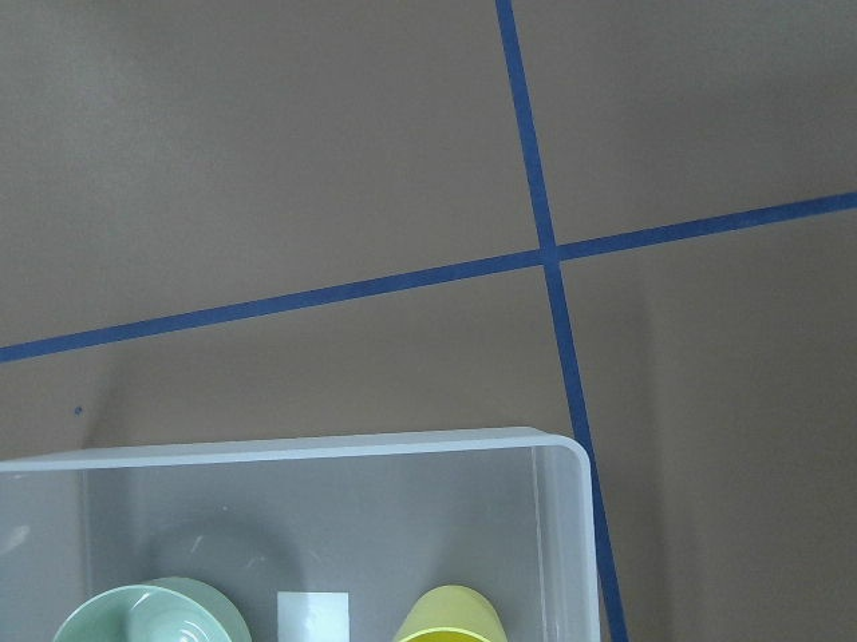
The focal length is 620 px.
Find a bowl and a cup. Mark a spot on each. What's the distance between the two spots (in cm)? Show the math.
Bowl: at (147, 615), depth ≈ 39.3 cm
Cup: at (450, 618), depth ≈ 31.8 cm
Gap across the image ≈ 19.2 cm
Depth gap = 39.3 − 31.8 = 7.5 cm
Total distance = √(gap across the image² + depth gap²) = √(19.2² + 7.5²) = 20.6 cm
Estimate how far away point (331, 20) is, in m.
0.40
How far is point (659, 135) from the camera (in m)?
0.38
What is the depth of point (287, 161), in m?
0.40
